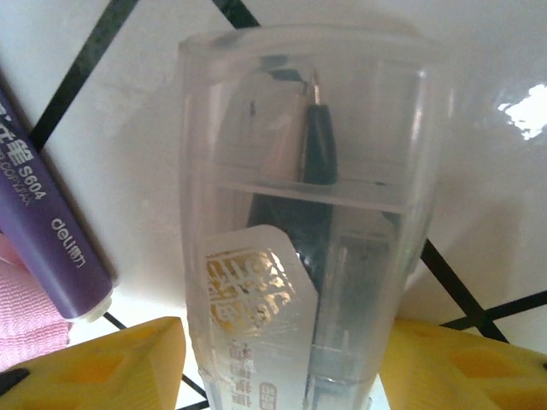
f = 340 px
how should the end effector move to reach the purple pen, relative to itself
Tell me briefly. Move 6.0 centimetres to the left, 3.2 centimetres up and 0.5 centimetres forward.
